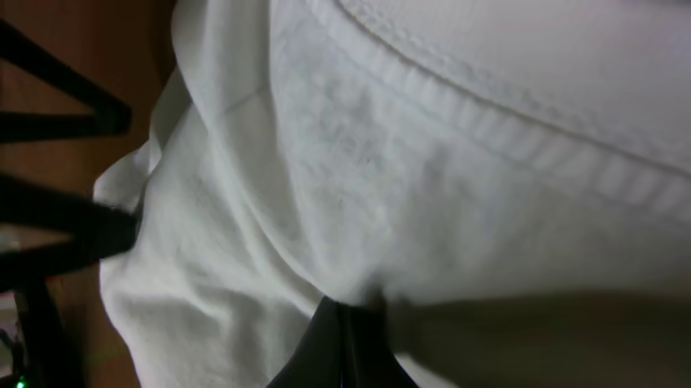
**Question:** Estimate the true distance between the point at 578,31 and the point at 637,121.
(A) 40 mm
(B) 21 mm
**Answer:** B

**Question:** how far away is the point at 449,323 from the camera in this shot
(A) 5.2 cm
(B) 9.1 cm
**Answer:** B

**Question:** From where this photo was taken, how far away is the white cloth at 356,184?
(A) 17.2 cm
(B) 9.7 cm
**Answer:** B

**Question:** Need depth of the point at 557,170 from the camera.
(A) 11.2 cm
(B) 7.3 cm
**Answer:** B

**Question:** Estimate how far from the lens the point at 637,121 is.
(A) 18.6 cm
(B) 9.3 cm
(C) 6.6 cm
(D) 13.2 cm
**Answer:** C

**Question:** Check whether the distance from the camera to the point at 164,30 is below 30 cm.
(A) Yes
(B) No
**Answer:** A

